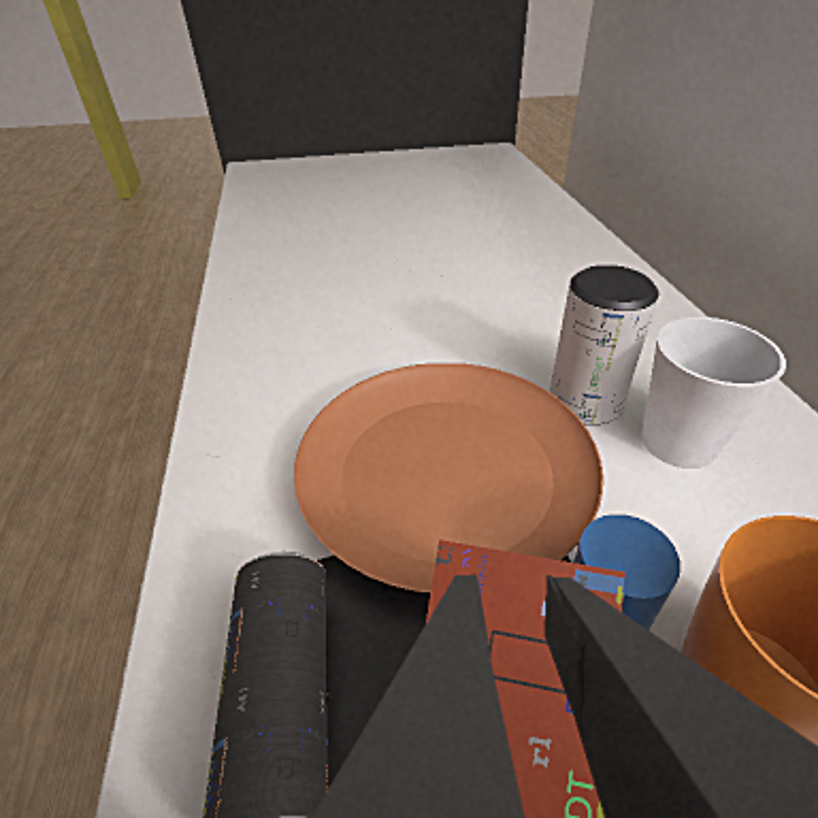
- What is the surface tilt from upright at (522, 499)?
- About 90 deg.
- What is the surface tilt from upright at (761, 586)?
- About 6 deg.
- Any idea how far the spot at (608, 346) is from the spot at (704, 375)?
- About 10 centimetres.
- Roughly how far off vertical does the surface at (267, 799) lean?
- About 77 deg.
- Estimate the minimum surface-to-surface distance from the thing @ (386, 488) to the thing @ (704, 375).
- About 5 centimetres.
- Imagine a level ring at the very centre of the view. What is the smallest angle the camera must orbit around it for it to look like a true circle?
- About 48 deg.
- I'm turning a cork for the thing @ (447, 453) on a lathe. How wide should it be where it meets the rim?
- About 23 centimetres.
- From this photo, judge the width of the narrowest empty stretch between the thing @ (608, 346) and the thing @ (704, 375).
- About 1 centimetre.
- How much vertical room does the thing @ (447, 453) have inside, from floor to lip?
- About 2 centimetres.
